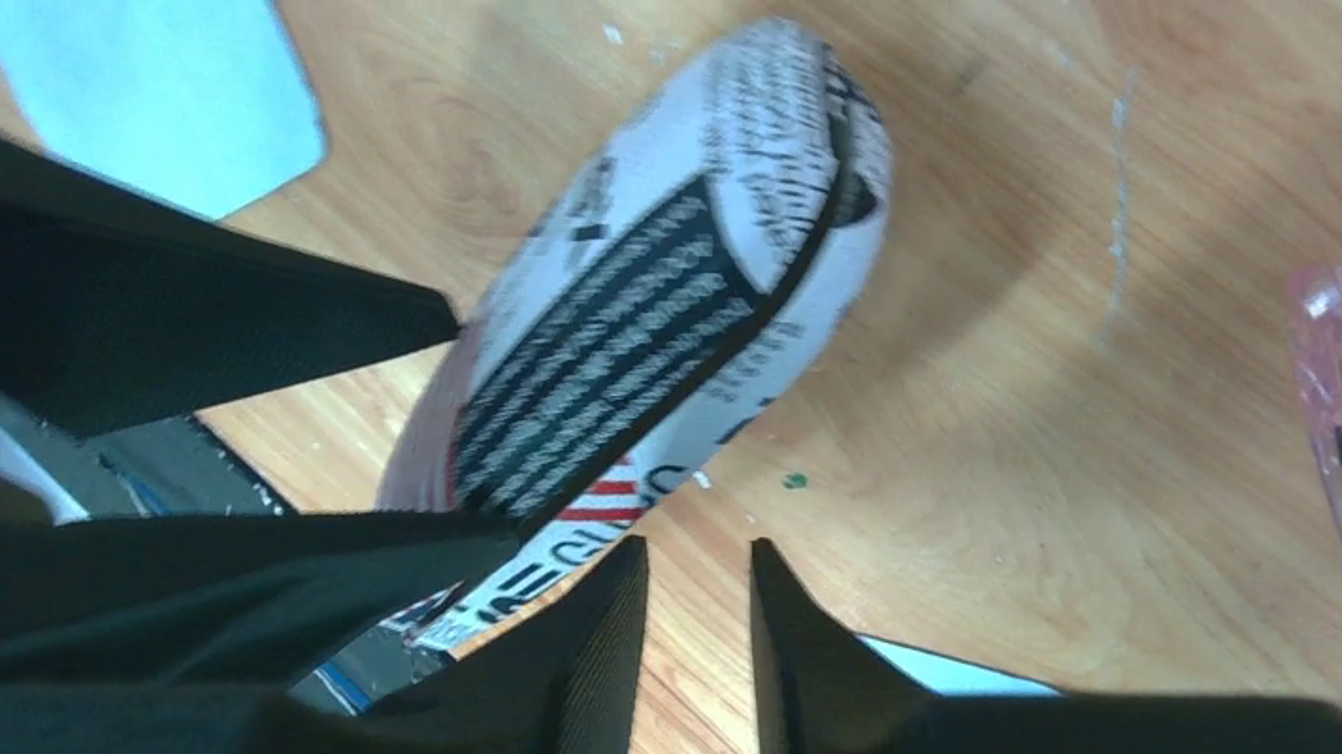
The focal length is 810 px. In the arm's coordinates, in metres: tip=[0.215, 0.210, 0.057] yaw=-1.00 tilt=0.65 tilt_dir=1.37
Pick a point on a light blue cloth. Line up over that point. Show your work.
Light blue cloth: pixel (161, 83)
Where the gripper would land: (787, 469)
Error right in the image: about -0.197 m
Error up in the image: about 0.079 m
Image right, in the arm's axes = (cos(yaw), sin(yaw)) = (cos(-1.00), sin(-1.00)) = (0.540, -0.841)
Image up, in the arm's axes = (-sin(yaw), cos(yaw)) = (0.841, 0.540)
Move = error right * image right + error up * image up = -0.197 * (0.540, -0.841) + 0.079 * (0.841, 0.540) = (-0.040, 0.208) m
New position = tip + move = (0.215, 0.210) + (-0.040, 0.208) = (0.175, 0.418) m
Length of the move = sqrt((-0.040)^2 + 0.208^2) = 0.212 m
Already lined up (within 0.02 m)? 0.212 >= 0.02, so no
